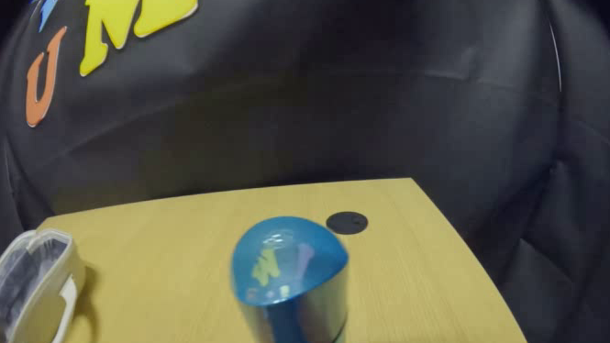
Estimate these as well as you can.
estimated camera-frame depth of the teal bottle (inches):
2.5
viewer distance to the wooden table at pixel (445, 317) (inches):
8.4
